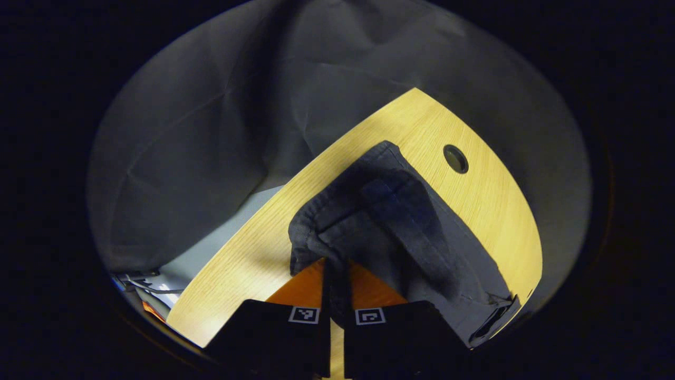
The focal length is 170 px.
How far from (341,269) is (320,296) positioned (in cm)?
5.5

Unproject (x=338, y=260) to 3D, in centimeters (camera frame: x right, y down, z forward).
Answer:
(0.1, 6.7, 13.7)

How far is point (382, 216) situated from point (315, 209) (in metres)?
0.065

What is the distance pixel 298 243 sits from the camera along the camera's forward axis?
0.144 m

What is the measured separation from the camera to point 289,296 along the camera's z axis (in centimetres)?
7.4

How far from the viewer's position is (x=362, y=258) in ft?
0.475

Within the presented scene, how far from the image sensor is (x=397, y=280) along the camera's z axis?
5.43 inches

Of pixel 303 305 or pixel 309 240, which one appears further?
pixel 309 240

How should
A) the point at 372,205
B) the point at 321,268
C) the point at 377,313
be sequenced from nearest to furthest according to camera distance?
the point at 377,313 < the point at 321,268 < the point at 372,205

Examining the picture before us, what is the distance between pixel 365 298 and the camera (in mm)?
74

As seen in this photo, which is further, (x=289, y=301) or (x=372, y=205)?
(x=372, y=205)

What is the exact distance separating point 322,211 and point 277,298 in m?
0.102

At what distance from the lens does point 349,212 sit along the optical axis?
161mm

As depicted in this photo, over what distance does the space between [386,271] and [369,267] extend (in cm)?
1.8

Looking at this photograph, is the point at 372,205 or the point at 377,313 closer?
the point at 377,313

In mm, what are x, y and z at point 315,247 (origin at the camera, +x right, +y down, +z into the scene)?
(-19, 55, 143)

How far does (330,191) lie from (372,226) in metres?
0.056

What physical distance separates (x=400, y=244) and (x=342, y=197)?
80mm

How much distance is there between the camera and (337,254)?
14.2 centimetres

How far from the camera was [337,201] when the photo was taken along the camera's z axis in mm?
166

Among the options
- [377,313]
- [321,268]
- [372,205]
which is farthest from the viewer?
[372,205]

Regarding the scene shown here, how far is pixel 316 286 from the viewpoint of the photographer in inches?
3.49

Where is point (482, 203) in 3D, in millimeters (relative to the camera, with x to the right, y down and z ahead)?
(214, 19, 181)
